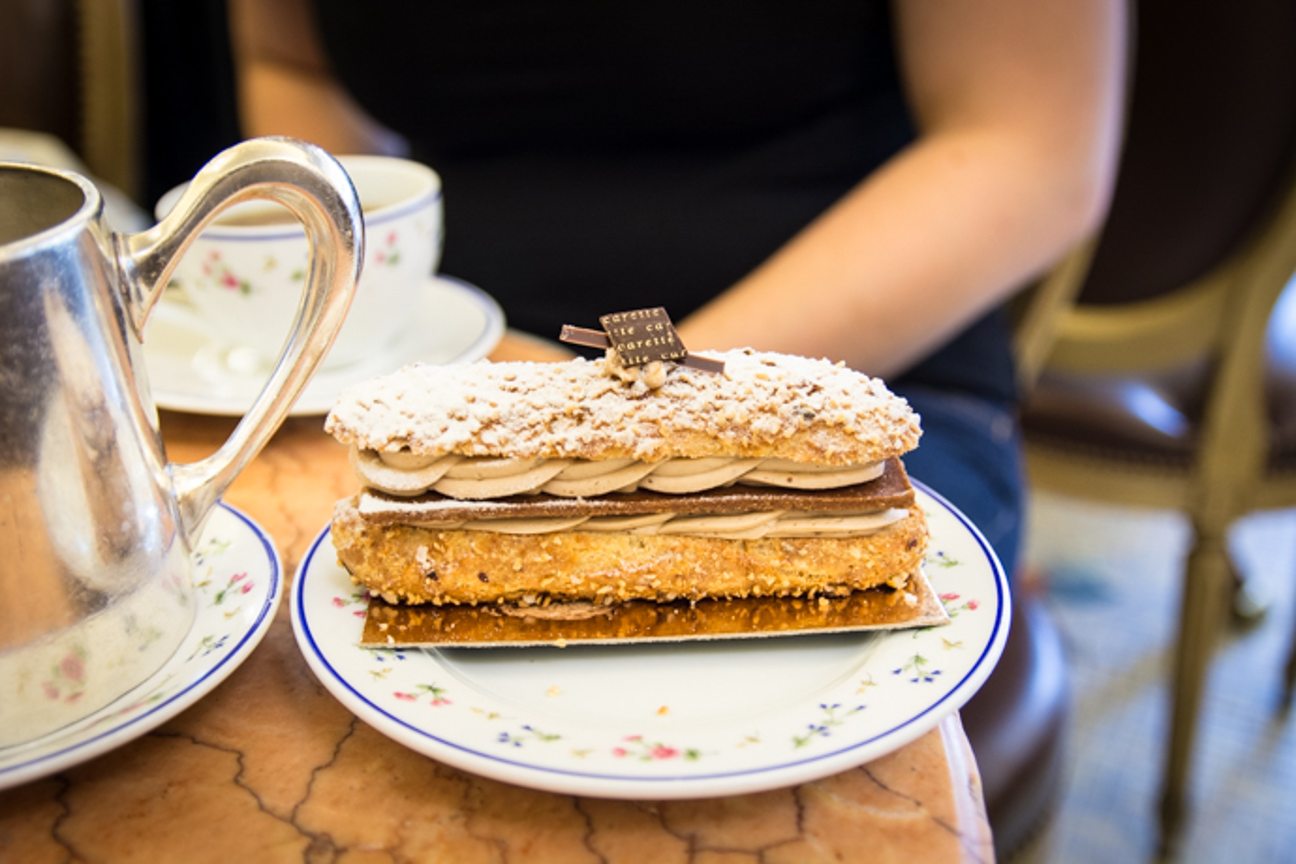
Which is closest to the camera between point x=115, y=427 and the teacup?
point x=115, y=427
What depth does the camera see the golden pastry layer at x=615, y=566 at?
345 millimetres
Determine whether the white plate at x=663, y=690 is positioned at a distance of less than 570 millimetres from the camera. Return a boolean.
true
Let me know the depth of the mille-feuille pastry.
341 millimetres
